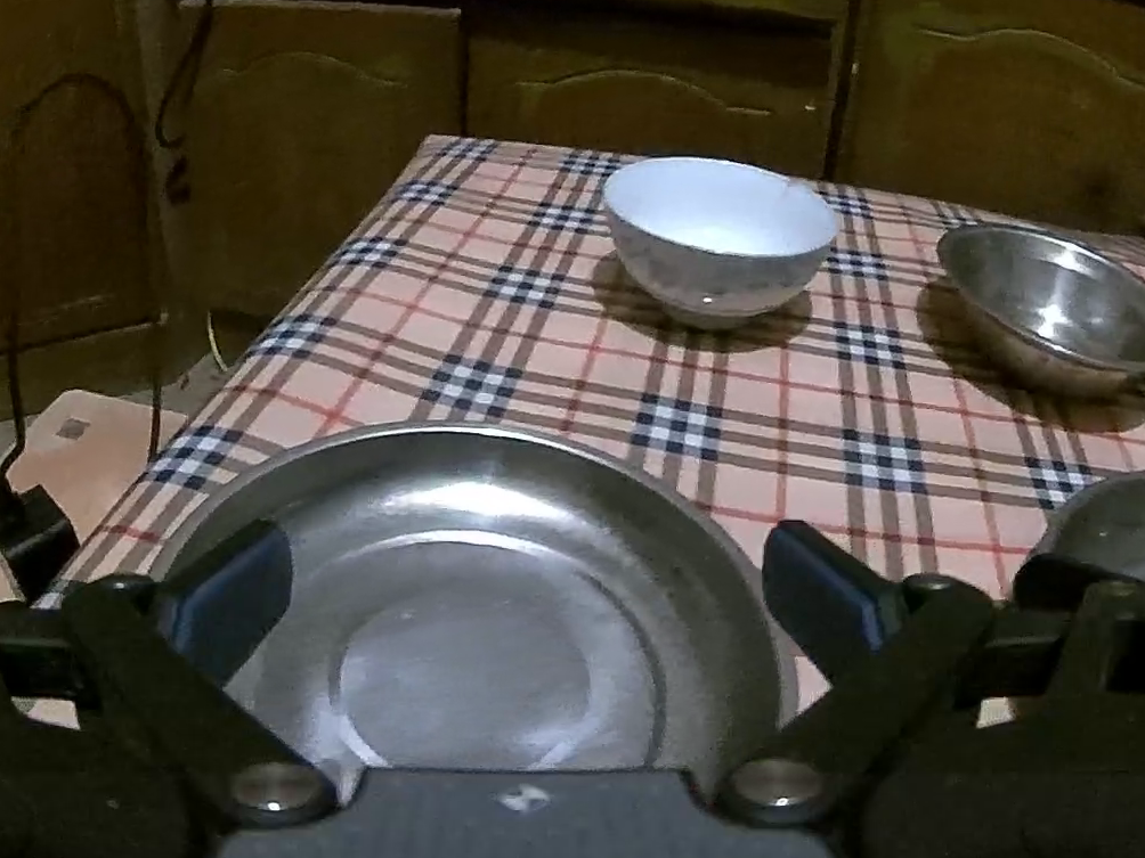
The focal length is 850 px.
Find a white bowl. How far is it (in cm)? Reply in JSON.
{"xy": [695, 217], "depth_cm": 50.0}
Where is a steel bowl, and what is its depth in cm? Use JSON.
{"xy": [1076, 325], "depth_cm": 46.8}
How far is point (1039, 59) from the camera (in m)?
0.684
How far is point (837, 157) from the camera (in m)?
0.801
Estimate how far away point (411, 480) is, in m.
0.337
